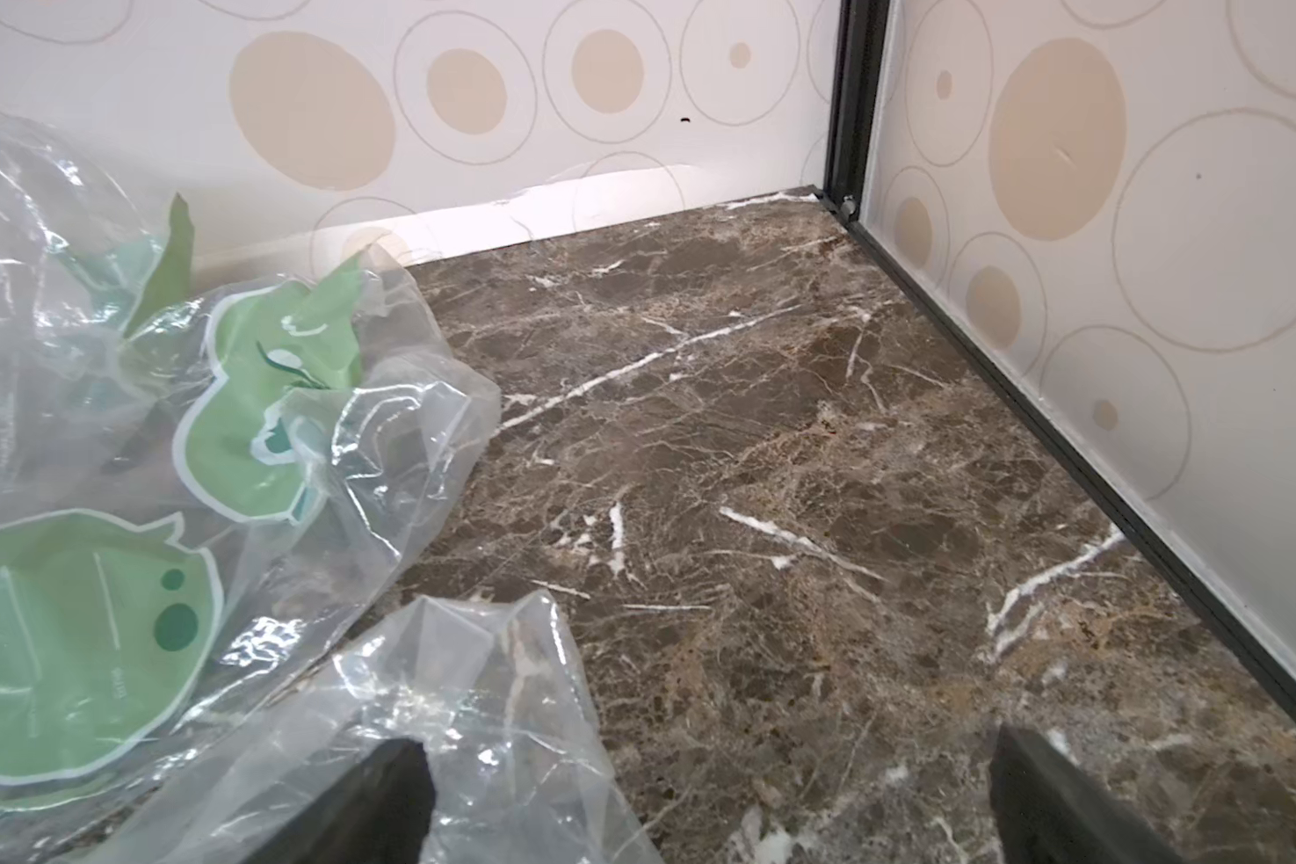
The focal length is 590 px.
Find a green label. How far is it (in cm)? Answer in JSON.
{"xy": [39, 639], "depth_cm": 21.4}
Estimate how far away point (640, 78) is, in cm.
48.7
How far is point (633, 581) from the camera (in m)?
0.28
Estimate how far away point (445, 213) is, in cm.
51.3
